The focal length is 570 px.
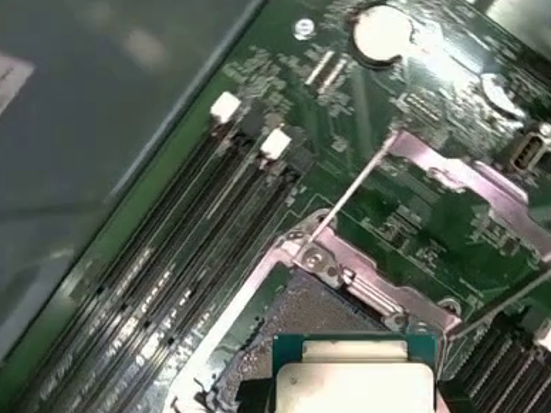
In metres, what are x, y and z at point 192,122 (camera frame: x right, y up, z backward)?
(-0.029, 0.030, -0.202)

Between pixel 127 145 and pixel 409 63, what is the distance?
0.102m

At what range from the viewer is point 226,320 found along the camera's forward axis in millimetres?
205

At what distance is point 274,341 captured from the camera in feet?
0.507

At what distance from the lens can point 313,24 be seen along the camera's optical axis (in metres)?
0.199

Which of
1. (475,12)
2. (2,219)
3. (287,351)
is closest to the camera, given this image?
(2,219)

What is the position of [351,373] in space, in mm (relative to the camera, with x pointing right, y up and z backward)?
(21, -45, -152)

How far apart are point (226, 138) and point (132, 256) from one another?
0.053m

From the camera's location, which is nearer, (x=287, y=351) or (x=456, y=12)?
(x=287, y=351)

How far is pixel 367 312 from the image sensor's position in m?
0.199

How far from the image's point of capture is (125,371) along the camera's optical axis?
20.8 centimetres

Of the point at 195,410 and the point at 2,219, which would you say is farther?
the point at 195,410

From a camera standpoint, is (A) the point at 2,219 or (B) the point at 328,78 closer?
(A) the point at 2,219

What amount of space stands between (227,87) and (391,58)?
0.194 ft

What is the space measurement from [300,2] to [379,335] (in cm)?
12.0

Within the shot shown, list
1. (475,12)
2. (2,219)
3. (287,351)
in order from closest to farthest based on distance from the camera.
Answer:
(2,219), (287,351), (475,12)

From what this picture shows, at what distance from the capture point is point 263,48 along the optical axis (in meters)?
0.201

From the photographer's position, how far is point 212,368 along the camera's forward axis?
0.206 meters

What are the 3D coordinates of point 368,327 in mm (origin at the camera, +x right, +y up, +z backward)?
(33, -43, -201)

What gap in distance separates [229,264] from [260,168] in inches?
1.42

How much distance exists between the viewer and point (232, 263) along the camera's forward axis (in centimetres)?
20.1

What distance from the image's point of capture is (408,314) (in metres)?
0.194

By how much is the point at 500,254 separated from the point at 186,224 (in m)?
0.114
